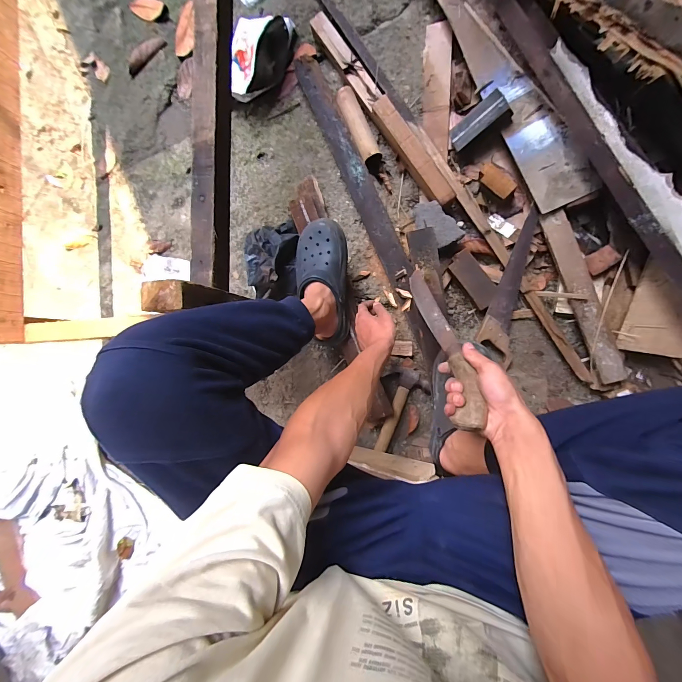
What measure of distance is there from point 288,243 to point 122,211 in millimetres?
582

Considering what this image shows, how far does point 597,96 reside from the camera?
560mm

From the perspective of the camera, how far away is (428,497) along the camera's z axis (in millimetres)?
424

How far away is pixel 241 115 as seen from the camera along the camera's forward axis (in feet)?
2.756

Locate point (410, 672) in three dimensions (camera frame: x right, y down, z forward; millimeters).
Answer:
(48, 230, 217)

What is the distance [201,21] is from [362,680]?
0.859m

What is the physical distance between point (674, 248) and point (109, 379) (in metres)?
0.856

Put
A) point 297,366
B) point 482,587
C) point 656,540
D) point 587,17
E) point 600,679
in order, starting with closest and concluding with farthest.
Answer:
1. point 600,679
2. point 656,540
3. point 482,587
4. point 587,17
5. point 297,366

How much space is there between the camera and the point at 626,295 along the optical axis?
654 mm

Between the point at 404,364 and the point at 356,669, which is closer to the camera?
the point at 356,669

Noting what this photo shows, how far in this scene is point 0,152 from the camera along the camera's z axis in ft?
2.074

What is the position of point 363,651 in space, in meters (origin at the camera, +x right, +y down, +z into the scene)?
(0.017, 0.231, 0.233)

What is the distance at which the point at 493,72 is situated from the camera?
0.672 m

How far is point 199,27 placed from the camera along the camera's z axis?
1.712 feet

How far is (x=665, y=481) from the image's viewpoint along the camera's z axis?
285mm

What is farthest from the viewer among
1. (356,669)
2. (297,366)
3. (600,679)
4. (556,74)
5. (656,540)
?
(297,366)

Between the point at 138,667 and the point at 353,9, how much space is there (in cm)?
118.1

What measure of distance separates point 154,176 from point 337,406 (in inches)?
35.81

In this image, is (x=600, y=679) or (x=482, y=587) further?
(x=482, y=587)

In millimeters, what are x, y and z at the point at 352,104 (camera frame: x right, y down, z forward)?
(28, -566, 751)

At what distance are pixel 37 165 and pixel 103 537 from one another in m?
1.162

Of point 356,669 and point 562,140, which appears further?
point 562,140

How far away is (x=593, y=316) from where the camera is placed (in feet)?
2.161
